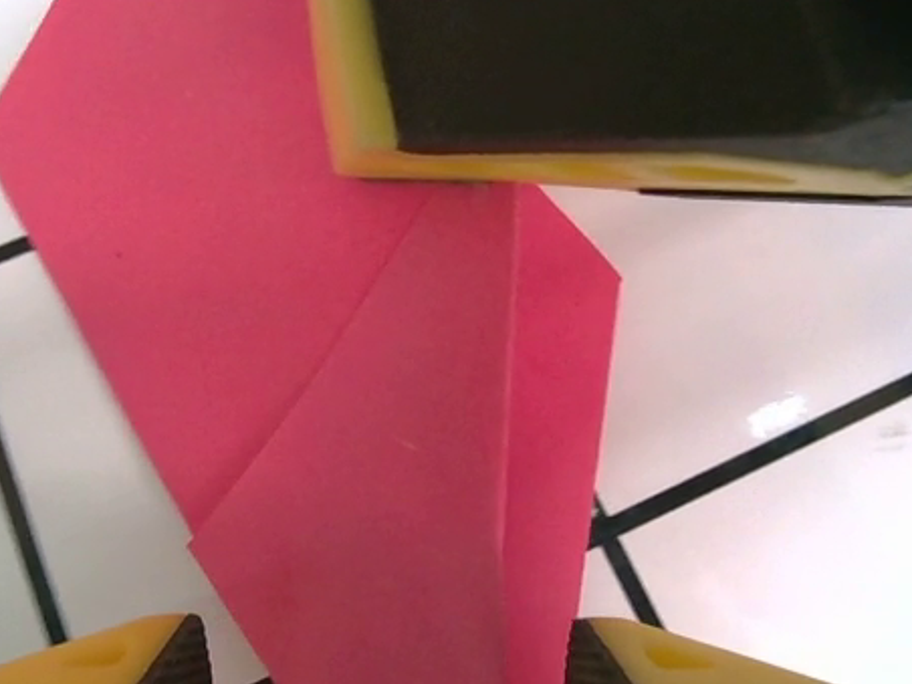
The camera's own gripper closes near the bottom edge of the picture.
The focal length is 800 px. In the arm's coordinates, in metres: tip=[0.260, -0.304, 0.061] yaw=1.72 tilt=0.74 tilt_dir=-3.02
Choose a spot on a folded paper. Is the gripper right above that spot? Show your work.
Folded paper: at (342, 479)
Where the gripper would land: (380, 632)
Offset right in the picture ≈ -0.008 m
Offset up in the picture ≈ 0.027 m
Picture right, in the arm's axes = (cos(yaw), sin(yaw)) = (cos(1.72), sin(1.72)) = (-0.149, 0.989)
Picture up, in the arm's axes = (-sin(yaw), cos(yaw)) = (-0.989, -0.149)
Move = offset right · picture right + offset up · picture up = -0.008 · (-0.149, 0.989) + 0.027 · (-0.989, -0.149) = (-0.026, -0.012) m
Target = tip + move = (0.260, -0.304) + (-0.026, -0.012) = (0.234, -0.316) m
Distance to move = √((-0.026)² + (-0.012)²) = 0.029 m
Lined up (within 0.02 m)? 0.029 ≥ 0.02, so no
